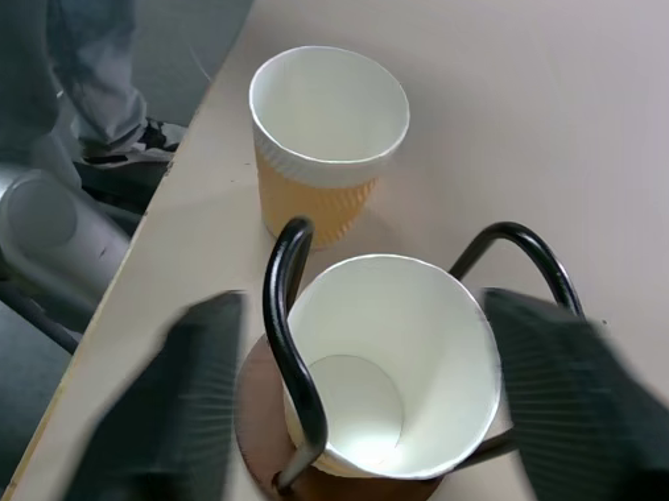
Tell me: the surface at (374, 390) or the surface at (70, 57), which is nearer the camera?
surface at (374, 390)

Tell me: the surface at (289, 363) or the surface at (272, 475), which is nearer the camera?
surface at (289, 363)

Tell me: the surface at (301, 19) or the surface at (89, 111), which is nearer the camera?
surface at (301, 19)

